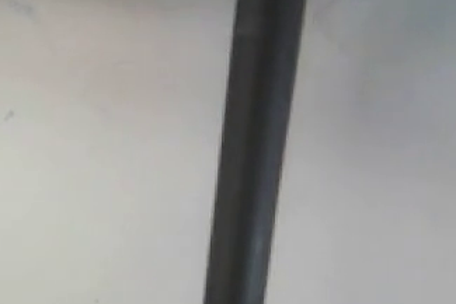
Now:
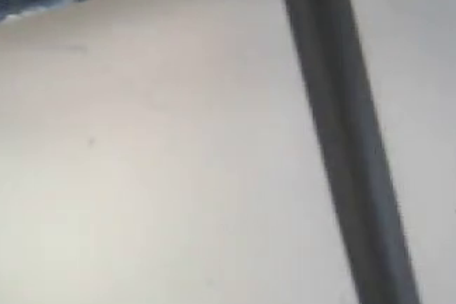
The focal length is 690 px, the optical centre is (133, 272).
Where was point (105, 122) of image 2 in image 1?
[28, 104]
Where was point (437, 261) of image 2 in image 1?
out of view
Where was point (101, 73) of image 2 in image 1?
[39, 51]
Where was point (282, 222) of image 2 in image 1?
[181, 271]
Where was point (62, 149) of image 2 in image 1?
out of view
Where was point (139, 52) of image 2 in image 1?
[87, 44]
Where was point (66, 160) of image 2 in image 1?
out of view
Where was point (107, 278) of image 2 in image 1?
out of view
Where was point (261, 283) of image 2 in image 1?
out of view
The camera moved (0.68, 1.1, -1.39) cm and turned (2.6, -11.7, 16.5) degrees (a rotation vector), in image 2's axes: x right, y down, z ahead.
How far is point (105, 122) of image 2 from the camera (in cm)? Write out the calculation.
Match in image 1: (28, 104)
Lens distortion: small
With the camera's turn undone = (28, 104) rotated by (-2.6, 11.7, -16.5) degrees = (130, 155)
Parallax in y = 155 - 122 = 33 px
Pixels from centre = 155 - 272 = -117 px
Depth = (focal length * move down - pixels from centre * move ahead) / parallax = (690 * 1.1 - (-117) * (-1.39)) / 33 = (759 - 162.63) / 33 = 596.37 / 33 = 18.1 cm
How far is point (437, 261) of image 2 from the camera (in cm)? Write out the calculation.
Match in image 1: out of view, so can't triangulate
Estimated depth ~ 15.0 cm
